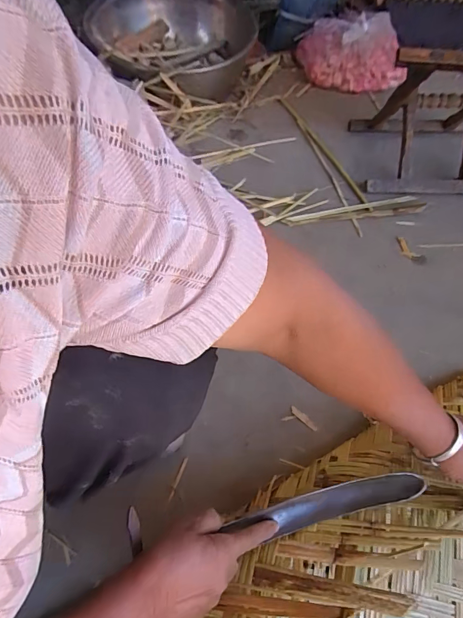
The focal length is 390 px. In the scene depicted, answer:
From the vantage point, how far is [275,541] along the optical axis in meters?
0.399

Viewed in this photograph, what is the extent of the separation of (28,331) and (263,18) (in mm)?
1247

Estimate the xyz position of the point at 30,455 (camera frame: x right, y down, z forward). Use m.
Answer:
(-0.089, 0.067, 0.180)

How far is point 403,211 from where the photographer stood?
30.93 inches

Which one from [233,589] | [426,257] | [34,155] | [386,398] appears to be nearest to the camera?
[34,155]

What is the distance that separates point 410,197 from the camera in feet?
2.650

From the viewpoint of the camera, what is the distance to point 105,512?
488mm

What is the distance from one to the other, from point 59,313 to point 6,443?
0.216 ft

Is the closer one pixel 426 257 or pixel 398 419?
pixel 398 419

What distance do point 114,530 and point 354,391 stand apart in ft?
1.213

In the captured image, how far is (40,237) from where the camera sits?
135 millimetres

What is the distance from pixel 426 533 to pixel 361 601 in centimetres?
10.5

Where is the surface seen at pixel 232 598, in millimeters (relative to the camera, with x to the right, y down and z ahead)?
(1, 292, 355)

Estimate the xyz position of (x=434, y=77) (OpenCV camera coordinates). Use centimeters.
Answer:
(51.3, -56.3, 101.2)

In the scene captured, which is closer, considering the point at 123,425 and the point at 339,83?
the point at 123,425

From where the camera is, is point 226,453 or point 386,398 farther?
point 226,453

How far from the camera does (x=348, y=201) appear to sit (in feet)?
2.687

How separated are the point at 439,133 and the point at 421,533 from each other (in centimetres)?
89.4

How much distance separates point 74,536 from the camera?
47.1 cm

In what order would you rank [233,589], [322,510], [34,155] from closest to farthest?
[34,155], [233,589], [322,510]

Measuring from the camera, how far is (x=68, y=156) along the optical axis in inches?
5.18

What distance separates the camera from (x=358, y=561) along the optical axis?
1.165 ft

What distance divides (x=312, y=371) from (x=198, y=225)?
0.166 metres
